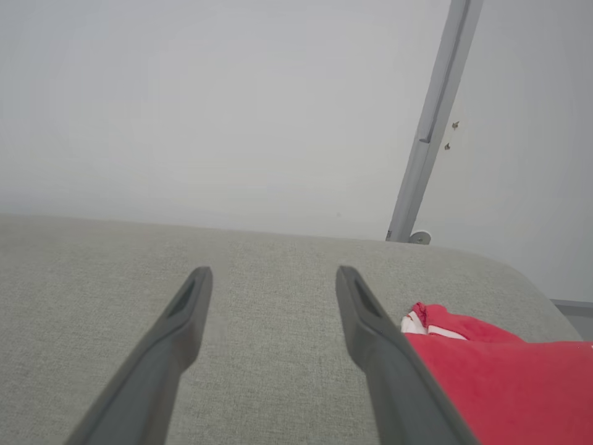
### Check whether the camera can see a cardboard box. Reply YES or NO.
NO

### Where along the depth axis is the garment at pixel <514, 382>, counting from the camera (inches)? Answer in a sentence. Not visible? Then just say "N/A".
The garment at pixel <514, 382> sits about 8.6 inches away.

